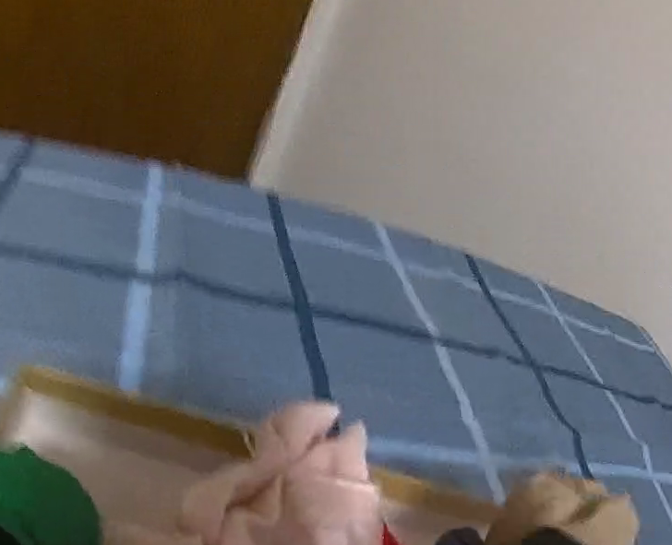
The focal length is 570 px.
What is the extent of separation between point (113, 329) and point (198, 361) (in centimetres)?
4.8

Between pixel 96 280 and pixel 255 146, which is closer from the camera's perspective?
pixel 96 280

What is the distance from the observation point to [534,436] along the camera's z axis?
37.0 cm

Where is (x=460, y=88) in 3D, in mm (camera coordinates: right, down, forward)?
(240, -341, 1004)

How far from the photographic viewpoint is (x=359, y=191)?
122.5 centimetres

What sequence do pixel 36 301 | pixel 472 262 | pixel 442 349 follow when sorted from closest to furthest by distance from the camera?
pixel 36 301 < pixel 442 349 < pixel 472 262

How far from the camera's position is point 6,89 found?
97.0cm

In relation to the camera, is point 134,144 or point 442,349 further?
point 134,144

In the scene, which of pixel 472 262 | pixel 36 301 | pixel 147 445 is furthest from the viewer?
pixel 472 262

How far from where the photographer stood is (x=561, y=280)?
830 millimetres

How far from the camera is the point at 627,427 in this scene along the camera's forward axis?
455 mm

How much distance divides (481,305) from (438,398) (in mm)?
167

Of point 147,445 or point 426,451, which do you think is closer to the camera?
point 147,445

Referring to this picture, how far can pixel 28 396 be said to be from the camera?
20.1 cm

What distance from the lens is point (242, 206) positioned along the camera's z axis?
0.46 meters

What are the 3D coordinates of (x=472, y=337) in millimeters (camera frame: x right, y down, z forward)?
(109, 47, 441)

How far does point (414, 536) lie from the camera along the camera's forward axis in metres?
0.24

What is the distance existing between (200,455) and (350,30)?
3.964ft

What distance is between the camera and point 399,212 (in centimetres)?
113.0

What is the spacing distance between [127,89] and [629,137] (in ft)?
3.15

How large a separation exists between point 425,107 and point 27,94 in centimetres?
79.0

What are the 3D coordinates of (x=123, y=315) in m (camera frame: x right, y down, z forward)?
(-0.114, 0.022, 0.289)

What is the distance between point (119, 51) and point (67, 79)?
0.12 m
